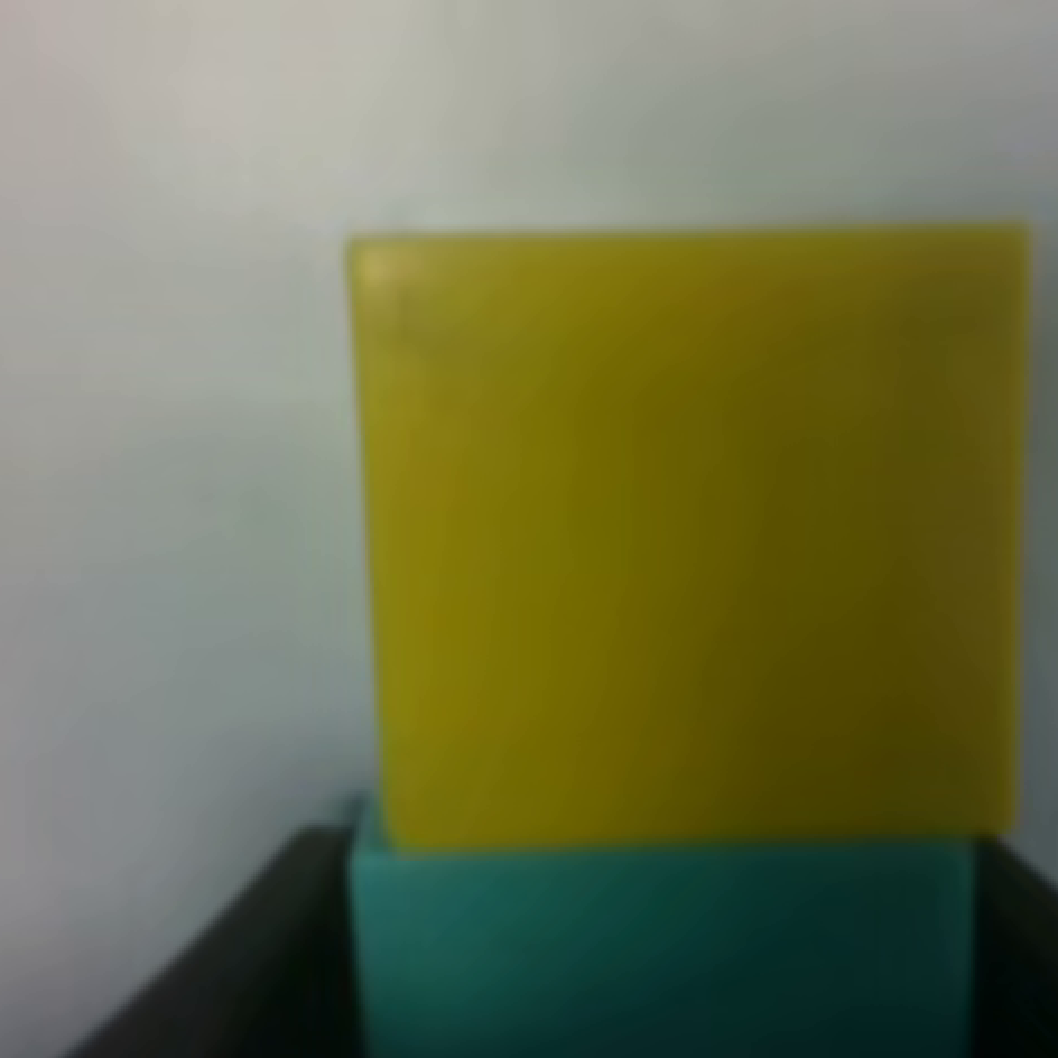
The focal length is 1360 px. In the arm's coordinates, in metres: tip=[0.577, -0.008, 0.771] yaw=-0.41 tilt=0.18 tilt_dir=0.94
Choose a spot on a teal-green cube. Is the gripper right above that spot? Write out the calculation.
Teal-green cube: pixel (657, 953)
Going straight down, the gripper lands at: (600, 879)
Error right in the image: about 0.002 m
Error up in the image: about 0.006 m, after correcting for the viewing angle (in raw pixels, the point is below the landing spot)
Image right, in the arm's axes = (cos(yaw), sin(yaw)) = (cos(-0.41), sin(-0.41)) = (0.917, -0.399)
Image up, in the arm's axes = (-sin(yaw), cos(yaw)) = (0.399, 0.917)
Move = error right * image right + error up * image up = 0.002 * (0.917, -0.399) + 0.006 * (0.399, 0.917) = (0.004, 0.005) m
New position = tip + move = (0.577, -0.008) + (0.004, 0.005) = (0.581, -0.003) m
Distance to move = sqrt(0.004^2 + 0.005^2) = 0.006 m
Lined up (within 0.02 m)? 0.006 < 0.02, so yes
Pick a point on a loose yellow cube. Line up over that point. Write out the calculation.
Loose yellow cube: pixel (691, 527)
Going straight down, the gripper lands at: (600, 879)
Error right in the image: about 0.004 m
Error up in the image: about 0.037 m
Image right, in the arm's axes = (cos(yaw), sin(yaw)) = (cos(-0.41), sin(-0.41)) = (0.917, -0.399)
Image up, in the arm's axes = (-sin(yaw), cos(yaw)) = (0.399, 0.917)
Move = error right * image right + error up * image up = 0.004 * (0.917, -0.399) + 0.037 * (0.399, 0.917) = (0.018, 0.032) m
New position = tip + move = (0.577, -0.008) + (0.018, 0.032) = (0.595, 0.024) m
Distance to move = sqrt(0.018^2 + 0.032^2) = 0.037 m
Lined up before the move (within 0.02 m)? 0.037 >= 0.02, so no
